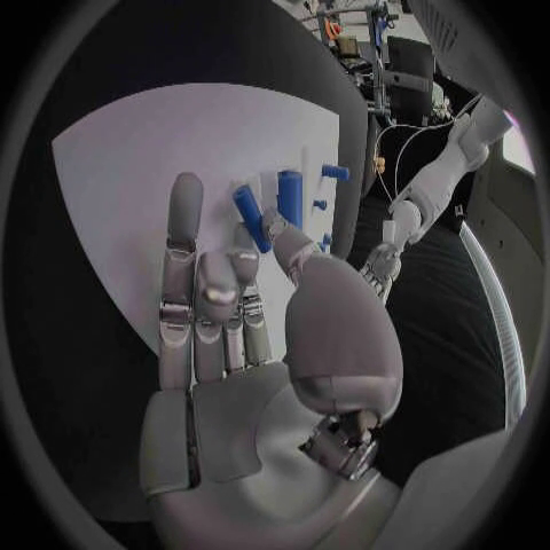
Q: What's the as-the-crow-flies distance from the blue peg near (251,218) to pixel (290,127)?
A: 11 cm
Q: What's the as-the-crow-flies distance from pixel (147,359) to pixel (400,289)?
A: 152 cm
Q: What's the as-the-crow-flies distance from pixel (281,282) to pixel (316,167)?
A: 15 cm
